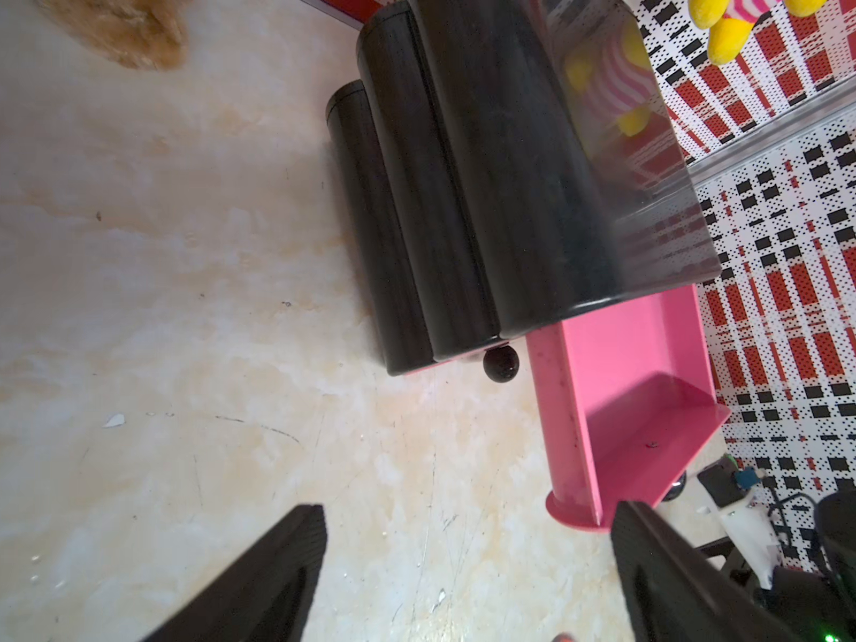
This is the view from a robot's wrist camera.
Question: Does the end effector have to travel left to line up with the round black knob located at (500, 357)?
Answer: no

Question: Would a 50 cm advance of the TCP along its approach vector fall short of the round black knob located at (500, 357)?
Answer: no

